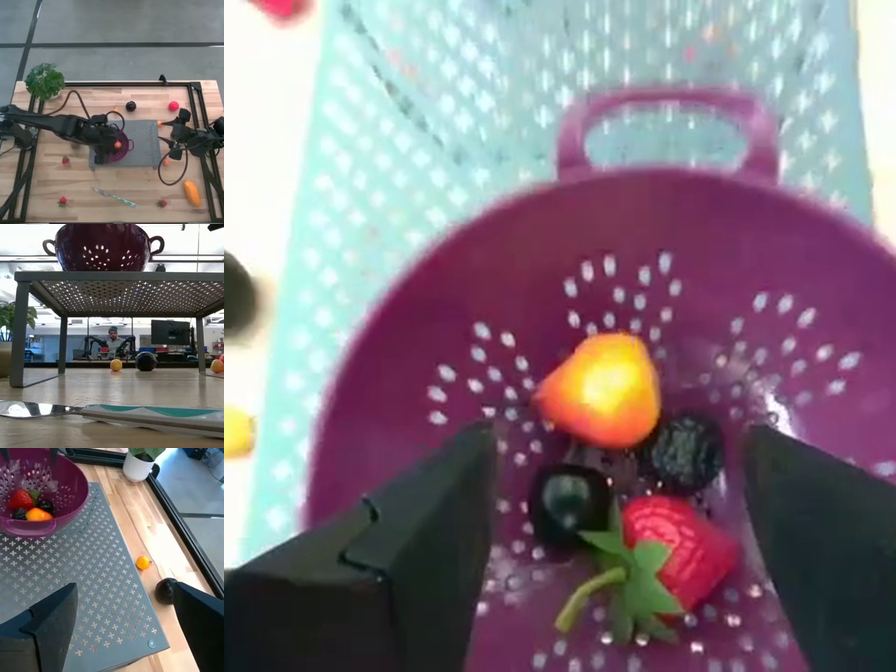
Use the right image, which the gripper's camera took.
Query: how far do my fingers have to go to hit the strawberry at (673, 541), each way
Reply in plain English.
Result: Move 0.7 in right, 1.8 in down and 1.3 in forward.
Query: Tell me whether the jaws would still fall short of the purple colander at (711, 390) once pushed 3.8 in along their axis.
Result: no
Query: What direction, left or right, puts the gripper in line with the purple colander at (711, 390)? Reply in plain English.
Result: My answer: right.
